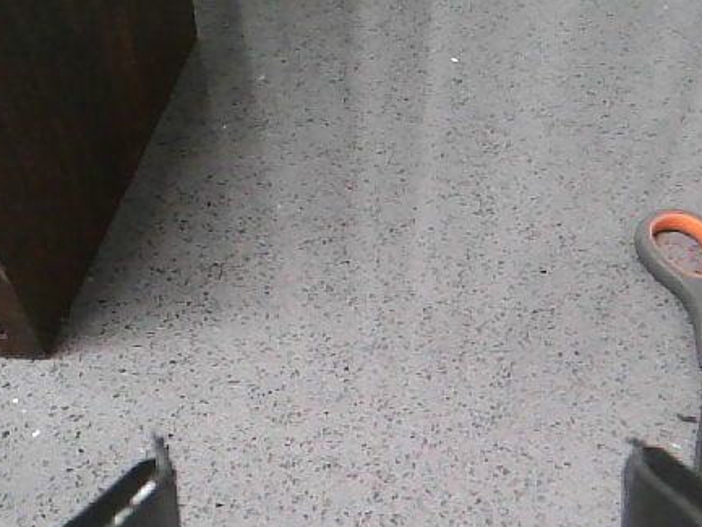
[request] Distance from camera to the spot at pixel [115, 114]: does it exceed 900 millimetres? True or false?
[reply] False.
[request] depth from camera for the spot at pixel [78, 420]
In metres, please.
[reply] Roughly 0.316 metres.
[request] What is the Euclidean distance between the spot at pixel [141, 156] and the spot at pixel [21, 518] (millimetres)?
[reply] Roughly 198 millimetres.
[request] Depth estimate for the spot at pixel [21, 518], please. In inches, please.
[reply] Roughly 11.4 inches.
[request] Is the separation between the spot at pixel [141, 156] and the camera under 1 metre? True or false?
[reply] True.
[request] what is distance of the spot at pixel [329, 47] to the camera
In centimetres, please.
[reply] Roughly 49.8 centimetres.
